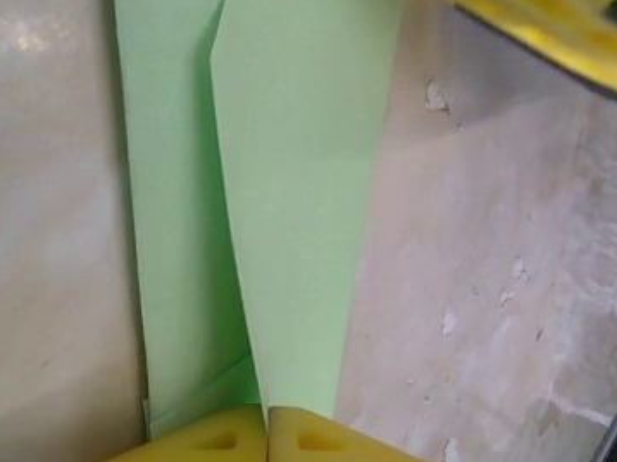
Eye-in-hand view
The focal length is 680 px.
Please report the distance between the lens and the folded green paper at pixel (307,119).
The depth is 9.7 centimeters.

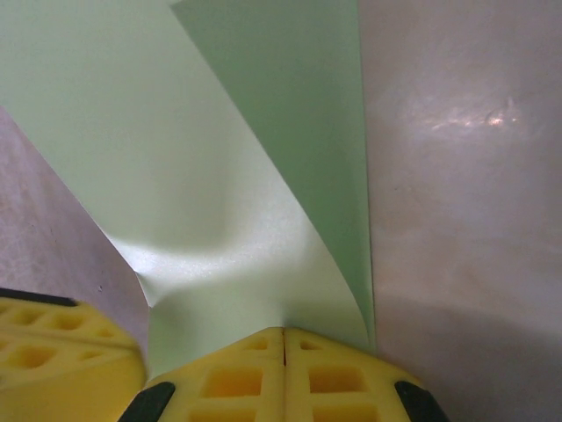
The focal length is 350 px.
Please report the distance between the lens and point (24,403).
The depth is 8.3 centimeters.

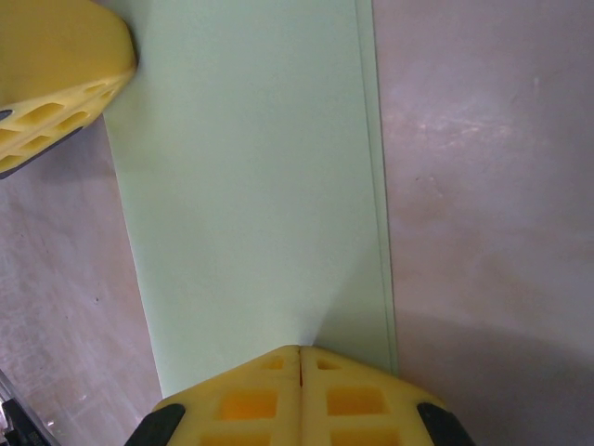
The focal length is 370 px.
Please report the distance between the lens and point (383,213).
The depth is 7.0 centimeters.

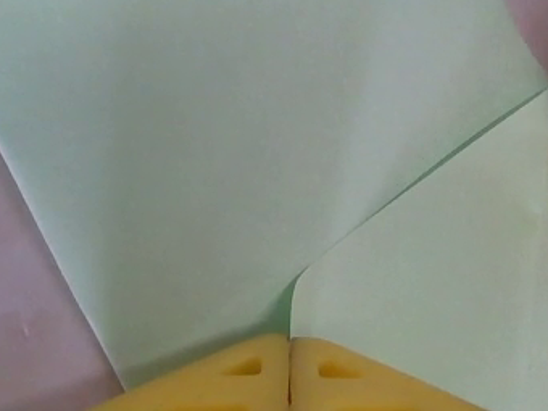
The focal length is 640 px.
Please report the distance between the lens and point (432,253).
The depth is 11.4 centimeters.

